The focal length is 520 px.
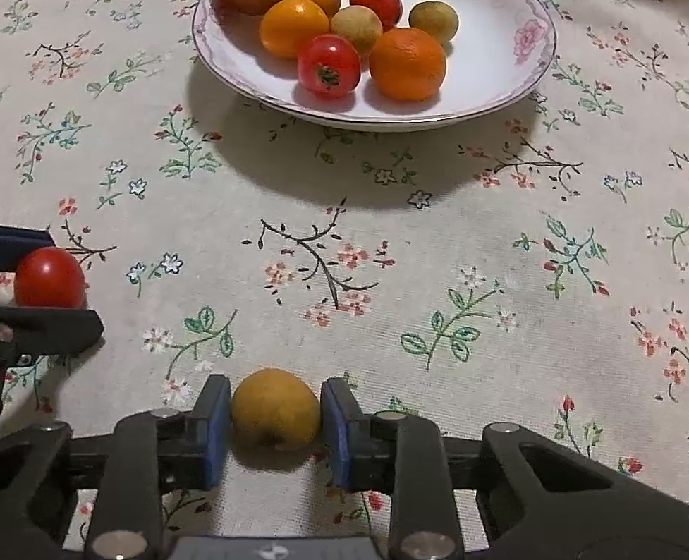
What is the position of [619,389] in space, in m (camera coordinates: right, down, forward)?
(0.102, 0.040, 0.171)

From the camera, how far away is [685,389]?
0.169m

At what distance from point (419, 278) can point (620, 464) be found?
0.103 metres

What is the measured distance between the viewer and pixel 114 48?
273 millimetres

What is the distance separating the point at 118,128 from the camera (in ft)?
0.782

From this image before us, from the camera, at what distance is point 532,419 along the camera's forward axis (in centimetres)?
16.9

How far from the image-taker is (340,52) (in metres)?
0.216

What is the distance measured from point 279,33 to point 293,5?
1.6 cm

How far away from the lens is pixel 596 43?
0.279m

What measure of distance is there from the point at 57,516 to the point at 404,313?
5.53 inches

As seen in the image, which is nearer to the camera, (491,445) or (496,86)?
(491,445)

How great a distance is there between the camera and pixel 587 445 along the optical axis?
0.163 m

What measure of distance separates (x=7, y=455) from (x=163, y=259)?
13.5cm

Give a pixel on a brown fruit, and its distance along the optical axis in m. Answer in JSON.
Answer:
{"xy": [276, 408], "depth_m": 0.135}

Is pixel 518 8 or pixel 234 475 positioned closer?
pixel 234 475

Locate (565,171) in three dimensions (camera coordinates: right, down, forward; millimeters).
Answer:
(103, -49, 225)

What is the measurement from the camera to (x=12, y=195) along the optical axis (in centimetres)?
21.5
